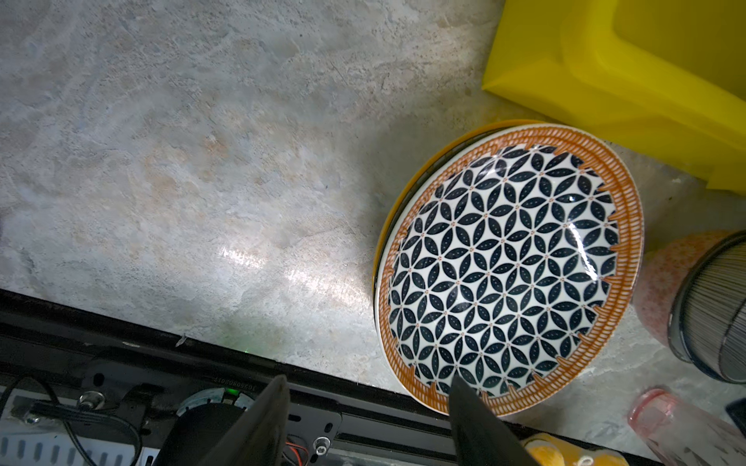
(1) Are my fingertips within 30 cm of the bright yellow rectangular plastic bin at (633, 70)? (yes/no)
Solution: Yes.
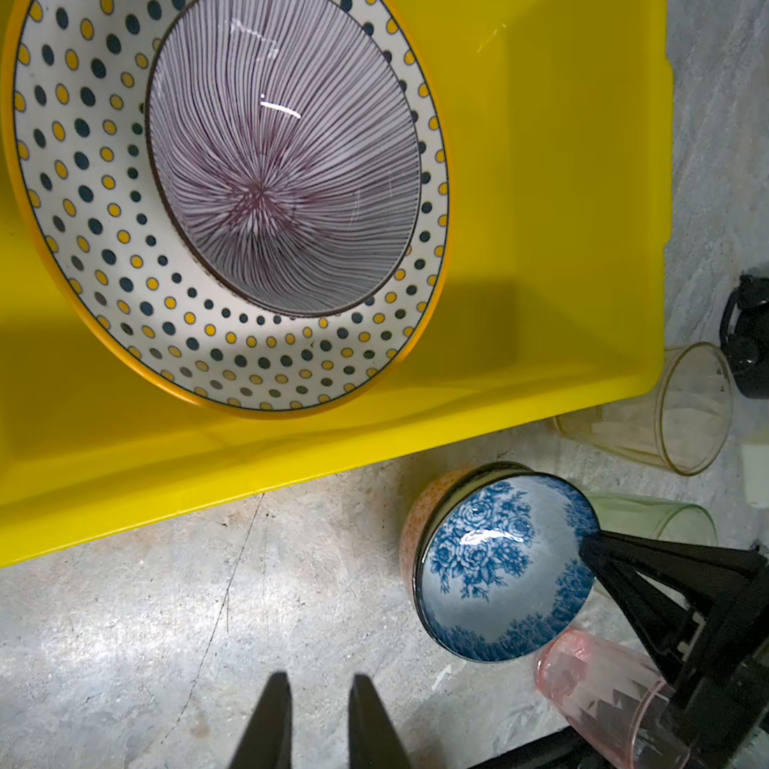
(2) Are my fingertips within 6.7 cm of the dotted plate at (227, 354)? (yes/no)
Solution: No.
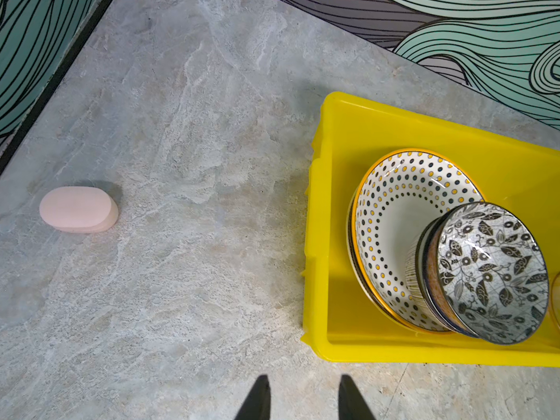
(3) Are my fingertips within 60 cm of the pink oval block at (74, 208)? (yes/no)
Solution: Yes.
